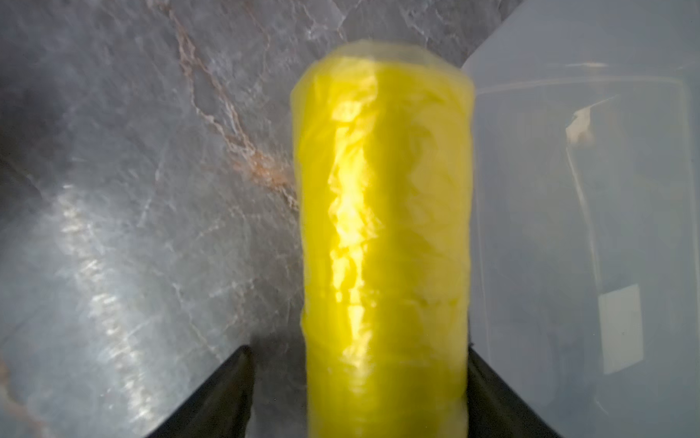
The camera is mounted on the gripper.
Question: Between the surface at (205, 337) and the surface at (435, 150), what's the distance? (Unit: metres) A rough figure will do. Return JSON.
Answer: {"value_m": 0.10}

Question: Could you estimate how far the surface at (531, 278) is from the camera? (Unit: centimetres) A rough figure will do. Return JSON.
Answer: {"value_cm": 13}

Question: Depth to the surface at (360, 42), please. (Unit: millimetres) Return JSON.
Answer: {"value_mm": 102}

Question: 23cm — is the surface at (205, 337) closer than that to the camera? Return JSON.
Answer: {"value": true}

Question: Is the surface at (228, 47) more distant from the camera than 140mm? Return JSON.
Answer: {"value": false}

